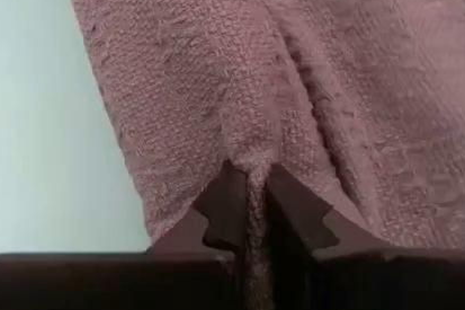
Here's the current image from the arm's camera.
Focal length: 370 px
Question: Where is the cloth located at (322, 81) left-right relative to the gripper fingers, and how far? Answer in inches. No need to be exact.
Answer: Right: 1 inch.

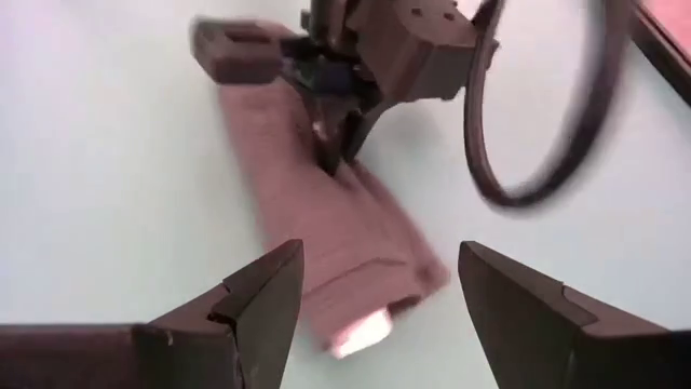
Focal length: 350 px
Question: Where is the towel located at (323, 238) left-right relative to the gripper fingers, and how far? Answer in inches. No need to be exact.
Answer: Left: 1 inch.

